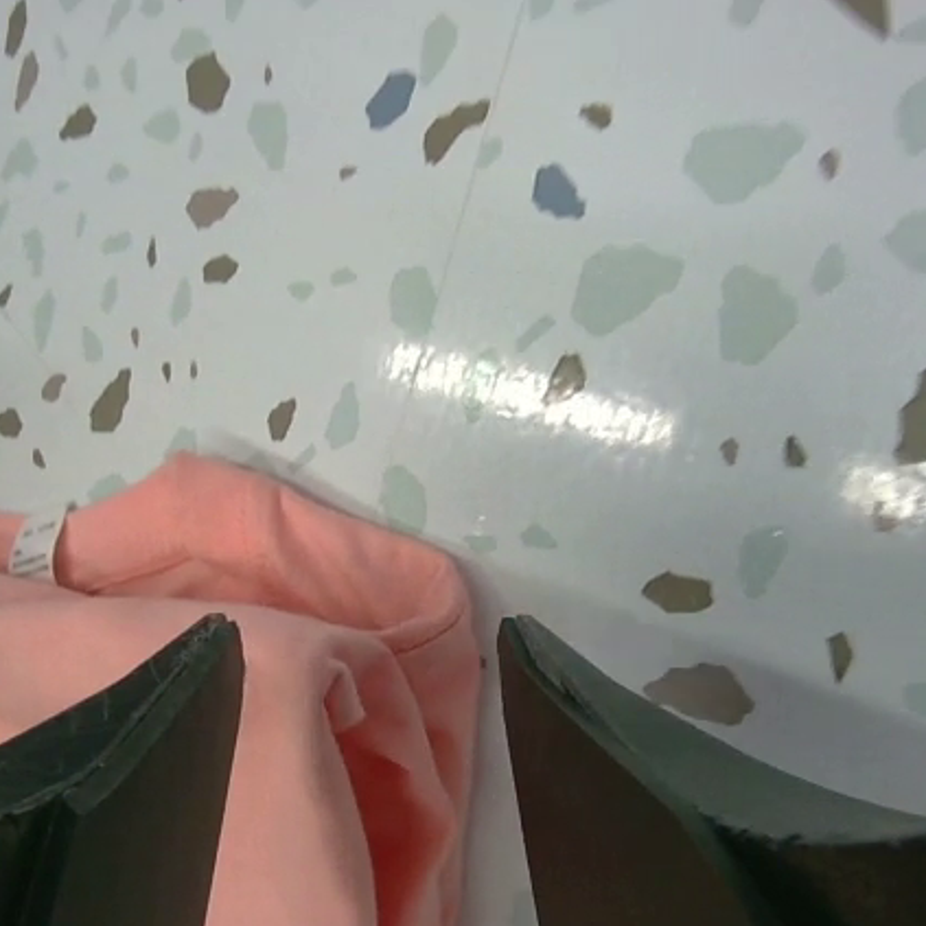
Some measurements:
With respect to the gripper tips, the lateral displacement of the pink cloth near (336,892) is 0.6 centimeters to the left.
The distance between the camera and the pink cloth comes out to 16.2 centimeters.
